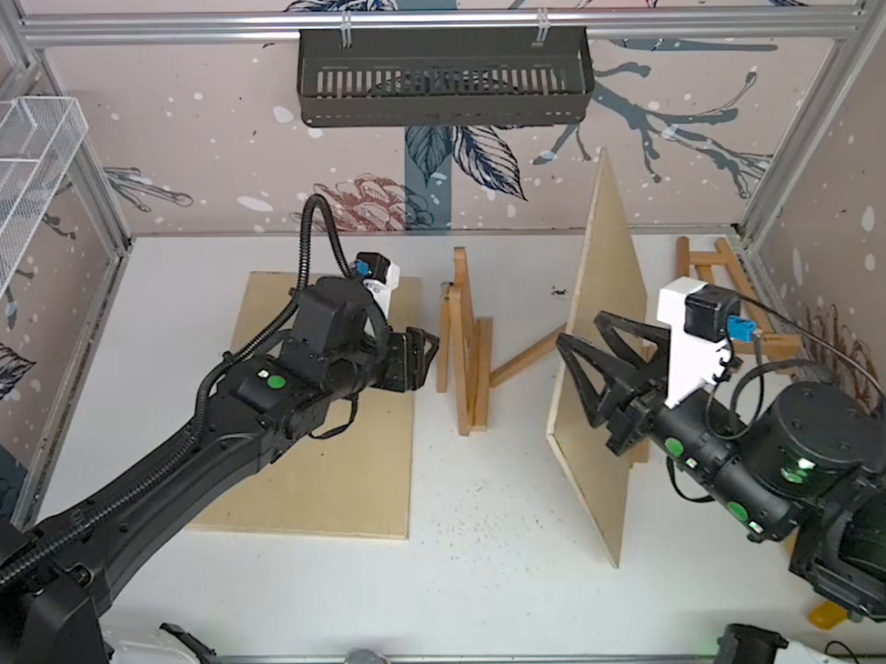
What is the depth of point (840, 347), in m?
1.01
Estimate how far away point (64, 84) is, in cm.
102.8
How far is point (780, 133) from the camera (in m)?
1.11
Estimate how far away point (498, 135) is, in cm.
113.1
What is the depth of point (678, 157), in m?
1.15
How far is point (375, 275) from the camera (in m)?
0.70
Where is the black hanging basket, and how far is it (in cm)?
(508, 76), 95.4 cm
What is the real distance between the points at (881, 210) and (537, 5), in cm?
56.1
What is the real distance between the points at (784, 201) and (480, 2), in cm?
66.0
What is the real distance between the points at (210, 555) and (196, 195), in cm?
64.1
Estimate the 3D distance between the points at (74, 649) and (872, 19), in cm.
116.6
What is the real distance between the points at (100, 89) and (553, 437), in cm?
86.9
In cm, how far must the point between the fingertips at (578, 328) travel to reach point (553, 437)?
11.7
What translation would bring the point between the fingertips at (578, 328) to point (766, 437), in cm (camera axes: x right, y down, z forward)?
7.8, 6.0, -15.5
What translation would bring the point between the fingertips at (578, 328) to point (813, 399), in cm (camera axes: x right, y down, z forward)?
10.5, 3.6, -15.9
